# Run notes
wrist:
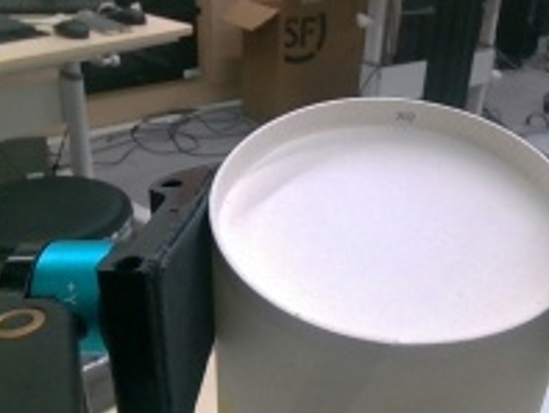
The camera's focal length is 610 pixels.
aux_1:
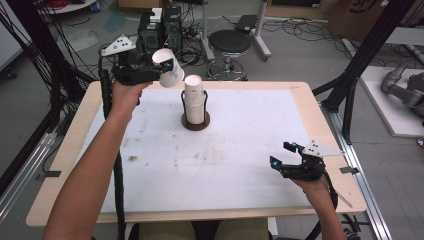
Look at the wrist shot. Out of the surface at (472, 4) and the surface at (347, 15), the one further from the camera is the surface at (347, 15).
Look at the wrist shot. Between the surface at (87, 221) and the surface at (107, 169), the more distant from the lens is the surface at (107, 169).
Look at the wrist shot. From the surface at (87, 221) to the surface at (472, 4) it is 0.9 metres.
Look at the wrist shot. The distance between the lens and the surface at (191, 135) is 2.6 metres.
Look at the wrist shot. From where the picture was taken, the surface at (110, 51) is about 1.4 metres away.
